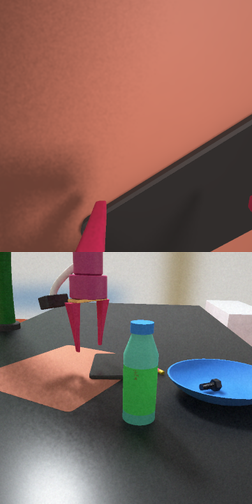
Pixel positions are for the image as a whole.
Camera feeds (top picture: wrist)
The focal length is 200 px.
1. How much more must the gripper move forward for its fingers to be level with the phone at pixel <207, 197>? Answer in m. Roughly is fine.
0.03 m.
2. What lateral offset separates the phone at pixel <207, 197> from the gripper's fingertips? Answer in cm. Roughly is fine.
3 cm to the right.
